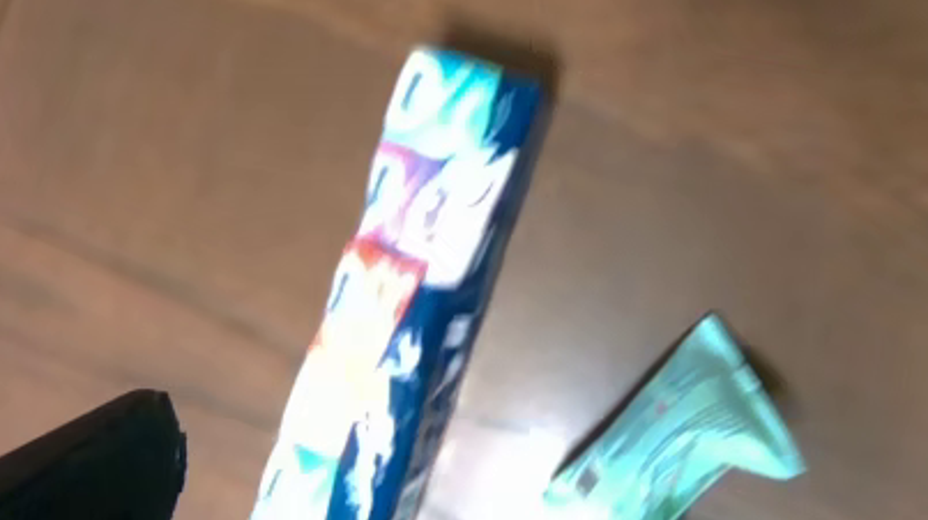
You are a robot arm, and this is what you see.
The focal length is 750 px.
Distance from the end of the fingers to the green packet, please.
0.29m
Distance from the end of the fingers to the blue tissue pack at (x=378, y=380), please.
0.30m
